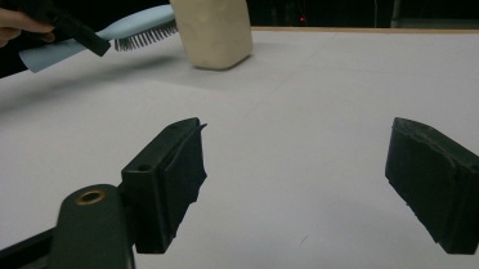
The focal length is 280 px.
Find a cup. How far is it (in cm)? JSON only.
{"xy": [207, 0], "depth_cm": 33.2}
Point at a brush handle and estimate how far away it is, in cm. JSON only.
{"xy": [39, 58], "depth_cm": 36.7}
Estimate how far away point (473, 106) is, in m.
0.243
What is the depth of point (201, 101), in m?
0.319
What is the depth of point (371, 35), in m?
0.438
